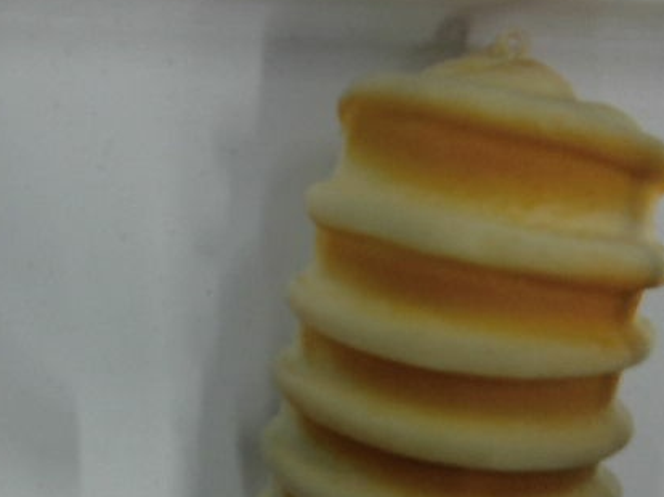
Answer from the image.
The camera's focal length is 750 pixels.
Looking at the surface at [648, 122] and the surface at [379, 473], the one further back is the surface at [648, 122].
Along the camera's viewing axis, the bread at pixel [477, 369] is 10.8 centimeters out.
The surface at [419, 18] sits 14.3 centimeters from the camera.
